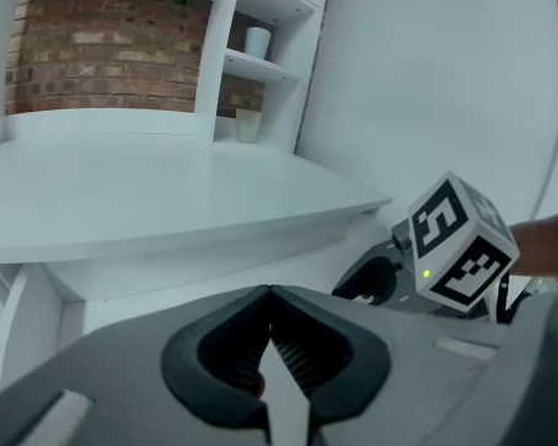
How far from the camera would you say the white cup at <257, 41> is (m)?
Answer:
About 0.417 meters from the camera.
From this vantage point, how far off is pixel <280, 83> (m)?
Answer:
0.568 meters from the camera.
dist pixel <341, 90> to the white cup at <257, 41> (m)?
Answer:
The distance is about 0.489 meters.
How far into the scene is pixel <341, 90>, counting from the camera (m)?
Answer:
That's 0.733 meters.
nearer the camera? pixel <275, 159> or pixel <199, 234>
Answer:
pixel <199, 234>
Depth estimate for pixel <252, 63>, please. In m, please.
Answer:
I'd say 0.402 meters.
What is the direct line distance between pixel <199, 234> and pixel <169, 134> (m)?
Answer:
My estimate is 0.581 meters.
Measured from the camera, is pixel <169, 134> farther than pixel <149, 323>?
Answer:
yes
